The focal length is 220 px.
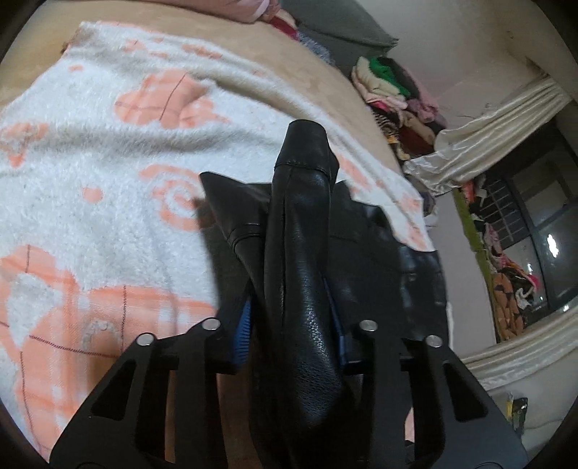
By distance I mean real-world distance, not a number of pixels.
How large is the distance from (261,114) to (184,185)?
184 mm

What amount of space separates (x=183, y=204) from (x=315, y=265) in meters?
0.115

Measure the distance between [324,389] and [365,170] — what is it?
497 mm

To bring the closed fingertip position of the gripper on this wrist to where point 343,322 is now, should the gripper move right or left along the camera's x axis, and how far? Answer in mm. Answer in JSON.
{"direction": "right", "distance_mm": 21}

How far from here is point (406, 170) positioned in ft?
5.126

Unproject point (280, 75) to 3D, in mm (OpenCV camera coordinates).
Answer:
(-20, -382, 456)

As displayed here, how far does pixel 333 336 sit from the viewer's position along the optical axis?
78 millimetres

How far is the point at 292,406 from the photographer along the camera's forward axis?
0.061 metres

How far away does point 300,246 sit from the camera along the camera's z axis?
0.319 ft

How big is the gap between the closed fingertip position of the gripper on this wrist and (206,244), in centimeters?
6.9

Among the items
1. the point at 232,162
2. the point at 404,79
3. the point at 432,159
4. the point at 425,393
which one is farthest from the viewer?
the point at 432,159

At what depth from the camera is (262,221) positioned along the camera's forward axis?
0.389 feet

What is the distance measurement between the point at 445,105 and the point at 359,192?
238.6 centimetres

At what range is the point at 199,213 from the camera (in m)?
0.163

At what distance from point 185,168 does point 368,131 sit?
0.819 m

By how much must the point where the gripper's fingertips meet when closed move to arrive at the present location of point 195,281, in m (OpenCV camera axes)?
(-0.063, 0.000, 0.008)

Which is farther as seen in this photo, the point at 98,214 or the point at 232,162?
the point at 232,162

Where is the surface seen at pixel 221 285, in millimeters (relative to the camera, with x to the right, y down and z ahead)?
(-47, 40, 150)

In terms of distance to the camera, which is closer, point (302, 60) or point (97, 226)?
point (97, 226)

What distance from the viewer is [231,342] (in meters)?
0.070

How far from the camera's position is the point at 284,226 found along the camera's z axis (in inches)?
4.01

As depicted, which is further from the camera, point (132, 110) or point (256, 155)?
point (256, 155)

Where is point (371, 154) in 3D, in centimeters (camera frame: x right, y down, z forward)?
(25.2, -22.7, 61.8)

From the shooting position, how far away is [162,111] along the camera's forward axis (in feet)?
0.537

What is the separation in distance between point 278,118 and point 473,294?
6.247ft

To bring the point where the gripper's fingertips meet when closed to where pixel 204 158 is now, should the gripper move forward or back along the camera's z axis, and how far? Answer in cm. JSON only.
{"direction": "forward", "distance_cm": 6.0}

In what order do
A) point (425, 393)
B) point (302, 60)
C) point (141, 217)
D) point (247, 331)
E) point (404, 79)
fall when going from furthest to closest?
1. point (404, 79)
2. point (302, 60)
3. point (141, 217)
4. point (247, 331)
5. point (425, 393)
